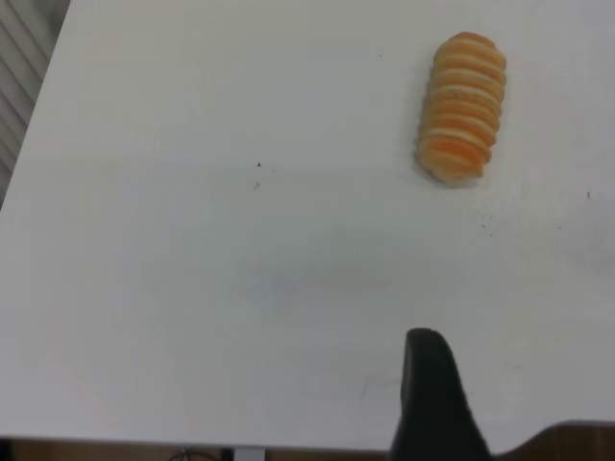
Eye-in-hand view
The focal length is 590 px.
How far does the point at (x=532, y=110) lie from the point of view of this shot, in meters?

About 0.517m

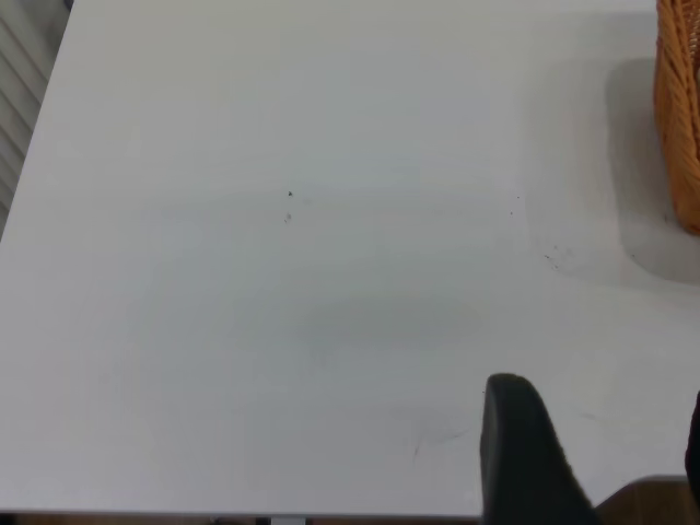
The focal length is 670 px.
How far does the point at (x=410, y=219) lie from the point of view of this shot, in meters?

About 0.485m

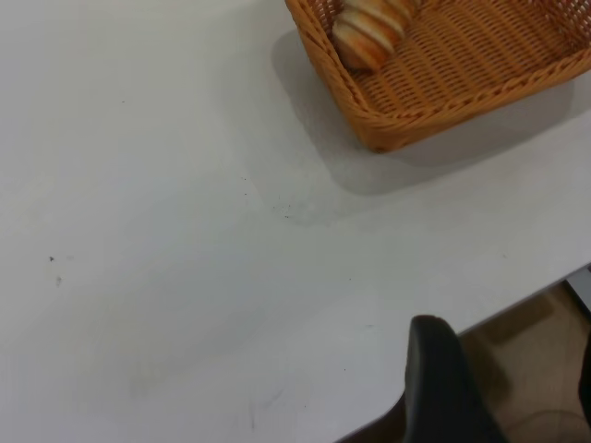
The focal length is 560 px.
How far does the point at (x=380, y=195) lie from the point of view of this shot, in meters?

About 0.477m

